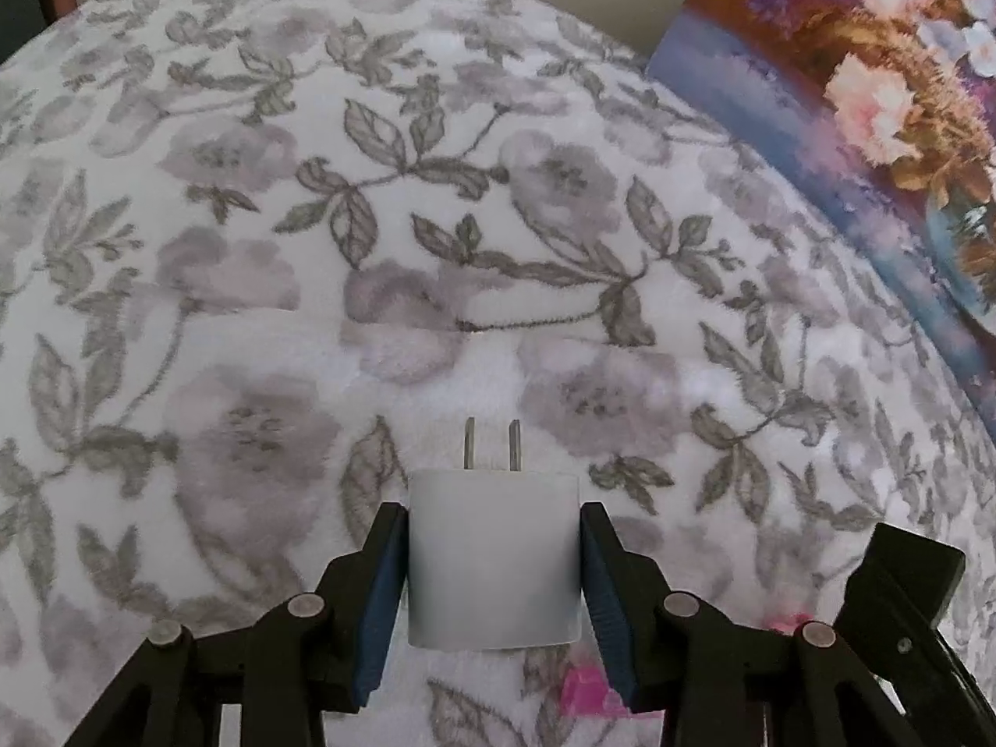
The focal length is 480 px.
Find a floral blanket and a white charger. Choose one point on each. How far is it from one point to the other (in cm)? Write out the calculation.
Floral blanket: at (292, 207), depth ≈ 18.7 cm
White charger: at (495, 538), depth ≈ 10.5 cm
Offset in the image plane ≈ 14.4 cm
Depth offset = 18.7 − 10.5 = 8.2 cm
Straight-line distance = √(offset in the image plane² + depth offset²) = √(14.4² + 8.2²) = 16.6 cm
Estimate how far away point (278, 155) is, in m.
0.195
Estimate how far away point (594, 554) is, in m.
0.097
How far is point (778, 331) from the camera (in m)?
0.227
